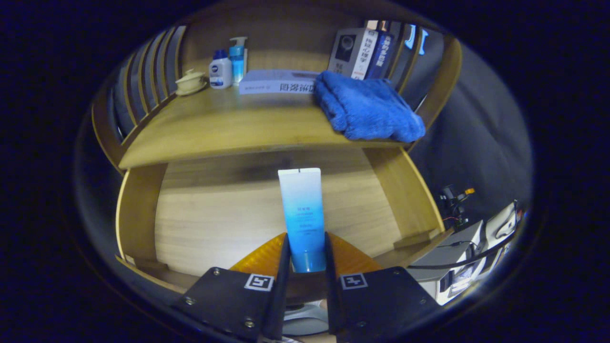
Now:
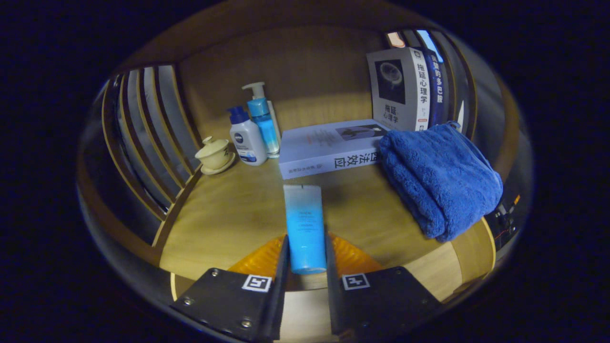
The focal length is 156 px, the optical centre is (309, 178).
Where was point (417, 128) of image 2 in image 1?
[352, 77]
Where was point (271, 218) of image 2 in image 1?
[222, 113]
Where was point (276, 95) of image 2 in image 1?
[253, 46]
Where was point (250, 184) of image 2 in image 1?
[213, 99]
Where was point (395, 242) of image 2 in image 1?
[307, 130]
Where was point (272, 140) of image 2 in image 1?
[239, 73]
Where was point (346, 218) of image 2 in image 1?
[274, 114]
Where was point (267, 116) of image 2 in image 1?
[241, 57]
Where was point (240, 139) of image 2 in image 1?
[215, 69]
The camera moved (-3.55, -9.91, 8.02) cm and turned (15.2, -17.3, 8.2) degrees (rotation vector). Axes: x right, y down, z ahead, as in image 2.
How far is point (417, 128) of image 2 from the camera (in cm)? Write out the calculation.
In image 1: (352, 77)
Lens distortion: too large to triangulate
Estimated depth ≈ 20.7 cm
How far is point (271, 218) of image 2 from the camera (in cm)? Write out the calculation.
In image 1: (222, 113)
Lens distortion: too large to triangulate
Estimated depth ≈ 18.4 cm
